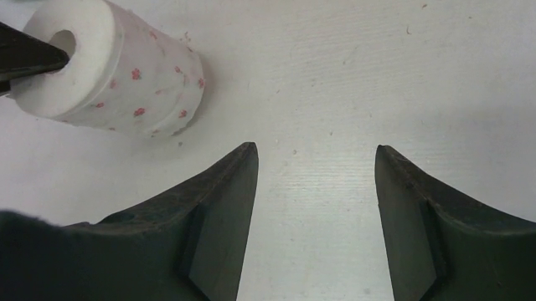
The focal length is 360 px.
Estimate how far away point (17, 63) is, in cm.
26.9
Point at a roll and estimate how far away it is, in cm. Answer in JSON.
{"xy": [126, 89], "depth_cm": 29.4}
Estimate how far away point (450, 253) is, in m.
0.062
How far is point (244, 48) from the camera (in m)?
0.391
